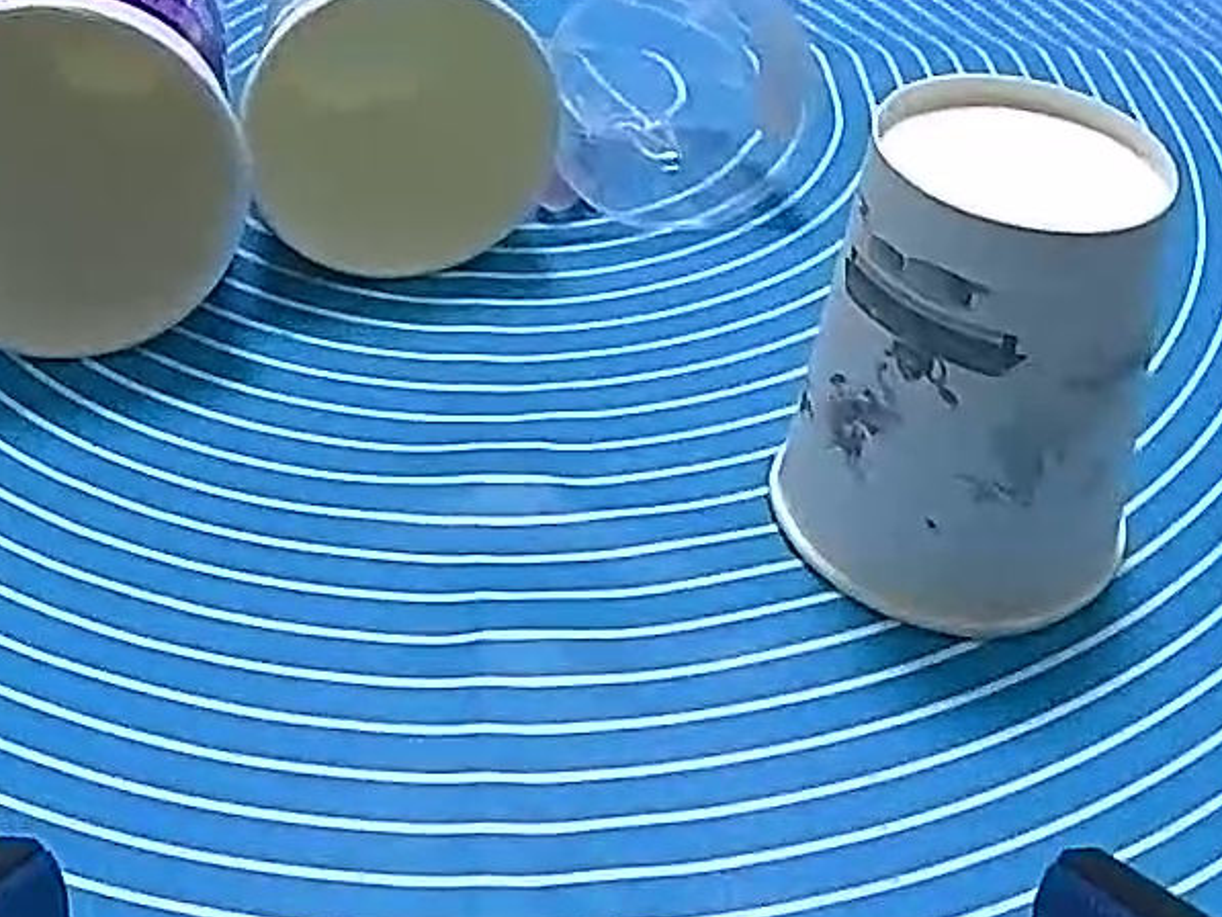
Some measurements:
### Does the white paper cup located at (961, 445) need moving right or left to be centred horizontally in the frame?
left

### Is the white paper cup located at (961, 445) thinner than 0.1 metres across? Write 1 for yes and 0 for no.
1

